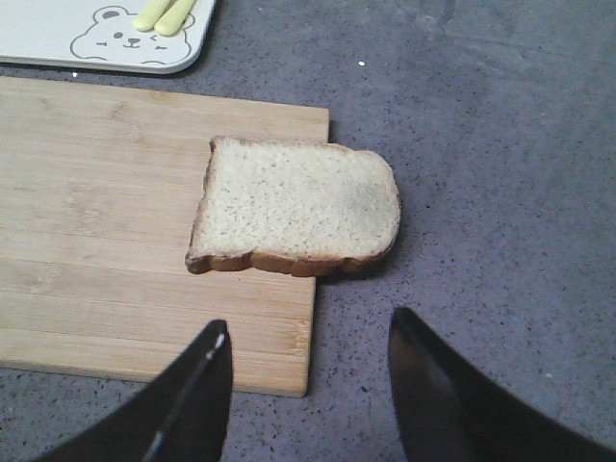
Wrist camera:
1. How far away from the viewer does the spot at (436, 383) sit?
80 millimeters.
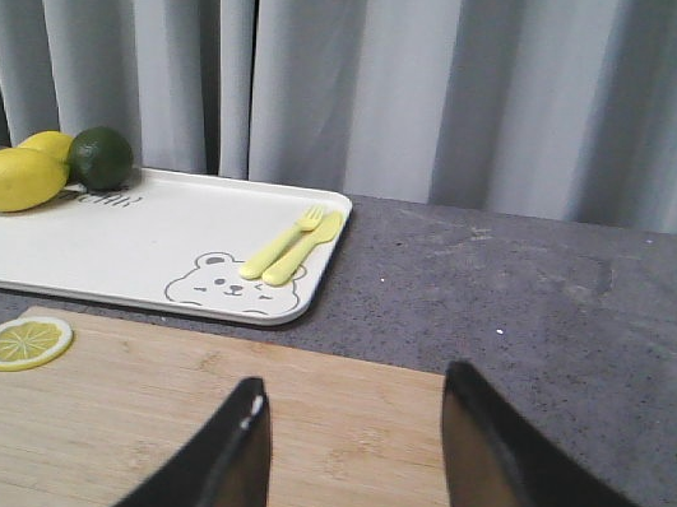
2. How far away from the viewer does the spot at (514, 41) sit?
687 millimeters.
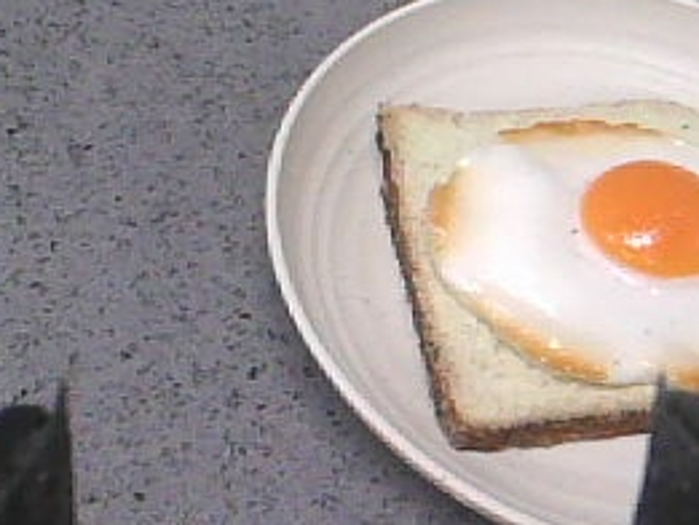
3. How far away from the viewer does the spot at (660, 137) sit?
376 millimeters.
